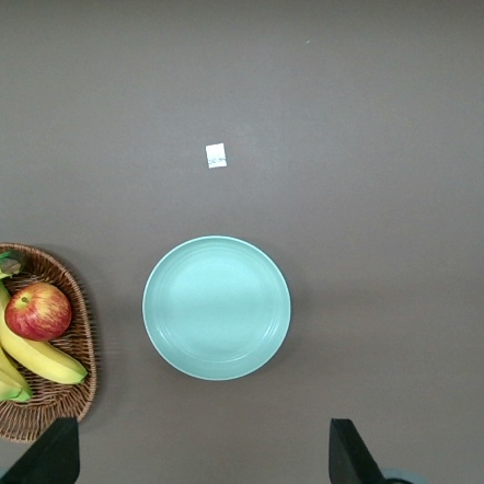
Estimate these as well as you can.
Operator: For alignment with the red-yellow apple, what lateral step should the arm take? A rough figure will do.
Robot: That's 23 cm to the left.
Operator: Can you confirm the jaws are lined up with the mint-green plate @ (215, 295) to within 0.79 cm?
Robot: No
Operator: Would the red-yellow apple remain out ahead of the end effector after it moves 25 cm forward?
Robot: Yes
